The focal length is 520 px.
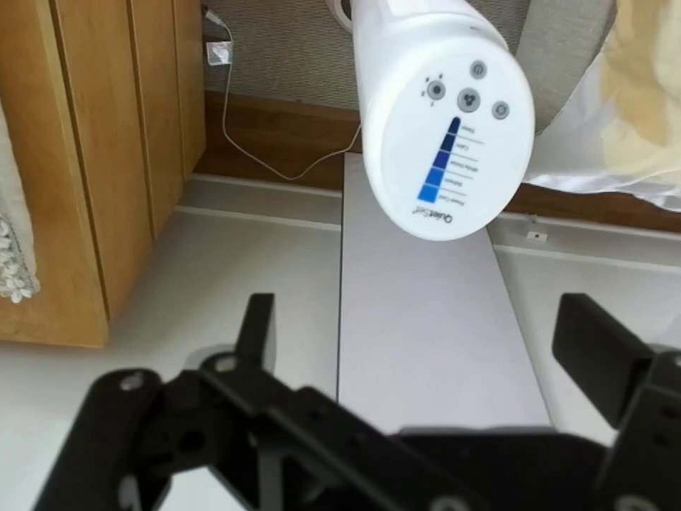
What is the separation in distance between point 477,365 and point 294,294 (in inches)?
15.37

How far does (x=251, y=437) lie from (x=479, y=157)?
0.31 metres

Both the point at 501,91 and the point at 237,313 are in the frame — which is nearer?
the point at 501,91

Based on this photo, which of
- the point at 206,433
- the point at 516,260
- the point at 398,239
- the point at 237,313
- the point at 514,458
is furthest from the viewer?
the point at 516,260

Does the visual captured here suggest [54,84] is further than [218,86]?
No

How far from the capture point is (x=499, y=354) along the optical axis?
906 mm

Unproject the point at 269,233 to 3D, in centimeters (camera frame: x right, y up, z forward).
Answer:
(-16.8, 5.1, 122.7)

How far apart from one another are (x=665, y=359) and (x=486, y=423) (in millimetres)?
726

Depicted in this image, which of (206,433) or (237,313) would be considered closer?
(206,433)

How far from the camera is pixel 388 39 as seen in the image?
0.42m

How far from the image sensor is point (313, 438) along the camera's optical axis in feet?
0.28

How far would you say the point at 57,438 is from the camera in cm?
71.8

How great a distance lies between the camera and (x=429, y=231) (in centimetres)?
37.5

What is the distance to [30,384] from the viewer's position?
2.555ft

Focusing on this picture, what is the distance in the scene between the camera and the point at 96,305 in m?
0.72

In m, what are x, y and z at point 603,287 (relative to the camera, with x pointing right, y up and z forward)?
(0.620, -0.075, 1.265)

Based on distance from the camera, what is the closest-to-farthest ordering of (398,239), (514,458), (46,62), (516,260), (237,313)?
(514,458), (46,62), (237,313), (398,239), (516,260)

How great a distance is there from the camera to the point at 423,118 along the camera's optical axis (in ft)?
1.18

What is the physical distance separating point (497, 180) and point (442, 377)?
539 millimetres

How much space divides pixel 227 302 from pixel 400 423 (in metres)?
0.43

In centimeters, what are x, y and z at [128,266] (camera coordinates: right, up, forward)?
(-34.8, -1.8, 83.5)

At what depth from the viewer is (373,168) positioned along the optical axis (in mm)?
366

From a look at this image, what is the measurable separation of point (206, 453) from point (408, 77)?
0.30 metres
